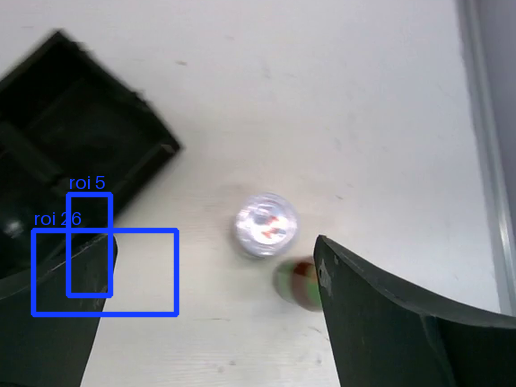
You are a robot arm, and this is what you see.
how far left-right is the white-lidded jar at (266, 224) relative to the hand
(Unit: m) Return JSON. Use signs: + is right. {"right_m": 0.040}
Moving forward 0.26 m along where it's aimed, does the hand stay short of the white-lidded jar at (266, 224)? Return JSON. {"value": false}
